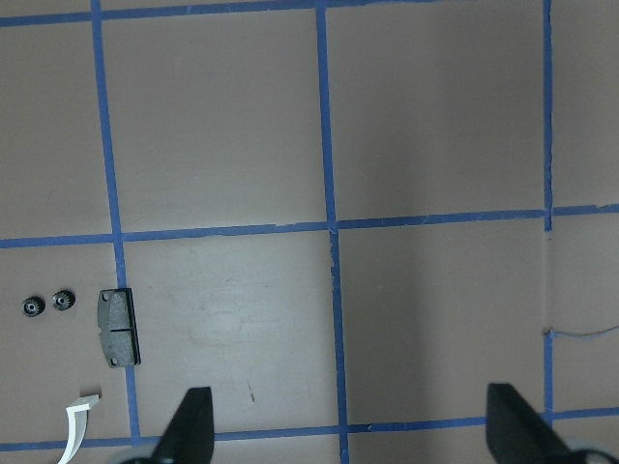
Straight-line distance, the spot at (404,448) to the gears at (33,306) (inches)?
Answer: 17.8
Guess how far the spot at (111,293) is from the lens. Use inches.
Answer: 19.6
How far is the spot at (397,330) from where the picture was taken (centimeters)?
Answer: 51.2
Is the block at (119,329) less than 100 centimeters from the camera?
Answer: yes
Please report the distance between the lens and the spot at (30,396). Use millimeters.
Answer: 513
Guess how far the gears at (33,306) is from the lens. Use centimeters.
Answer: 49.9
